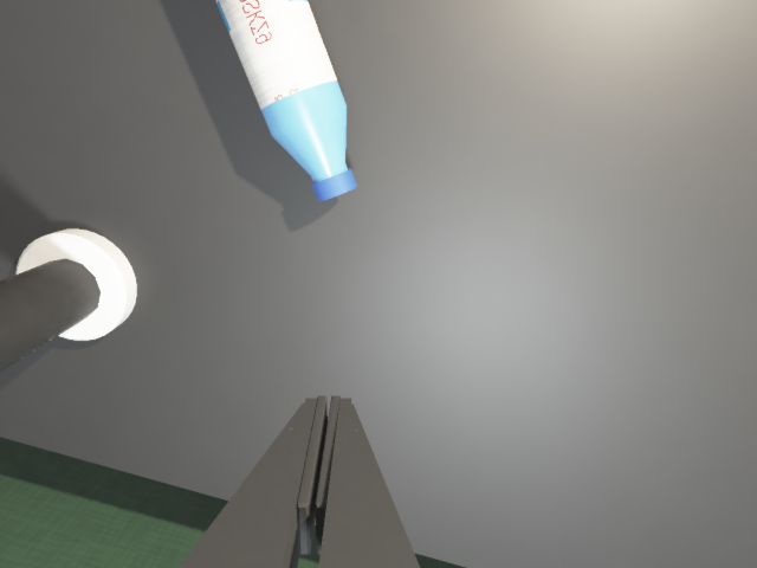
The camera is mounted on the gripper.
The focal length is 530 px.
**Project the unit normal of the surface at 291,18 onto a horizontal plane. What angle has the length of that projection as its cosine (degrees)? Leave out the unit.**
52

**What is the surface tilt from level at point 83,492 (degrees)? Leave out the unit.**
90

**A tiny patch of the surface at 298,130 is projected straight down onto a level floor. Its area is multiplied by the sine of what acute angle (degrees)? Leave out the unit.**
65

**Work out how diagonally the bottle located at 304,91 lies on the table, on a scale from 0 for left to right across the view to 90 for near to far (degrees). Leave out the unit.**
69

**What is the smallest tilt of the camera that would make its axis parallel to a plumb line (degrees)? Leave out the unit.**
18

